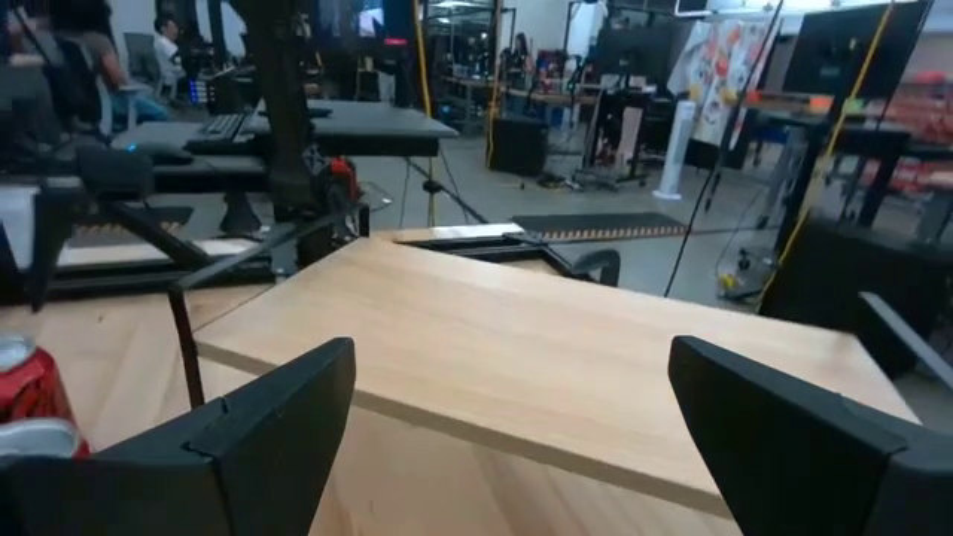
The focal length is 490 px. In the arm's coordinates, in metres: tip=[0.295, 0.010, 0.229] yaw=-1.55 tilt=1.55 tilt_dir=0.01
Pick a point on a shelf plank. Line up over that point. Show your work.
Shelf plank: at (551, 358)
Where the gripper would land: below the picture
Gap right in the picture ≈ 0.046 m
Gap up in the picture ≈ 0.160 m
Picture right, in the arm's axes = (cos(yaw), sin(yaw)) = (cos(-1.55), sin(-1.55)) = (0.021, -1.000)
Picture up, in the arm's axes = (-sin(yaw), cos(yaw)) = (1.000, 0.021)
Move = gap right * picture right + gap up * picture up = 0.046 * (0.021, -1.000) + 0.160 * (1.000, 0.021) = (0.161, -0.043) m
Target = tip + move = (0.295, 0.010) + (0.161, -0.043) = (0.456, -0.033) m
Length of the move = sqrt(0.161^2 + (-0.043)^2) = 0.167 m
Already lined up (within 0.02 m)? 0.167 >= 0.02, so no
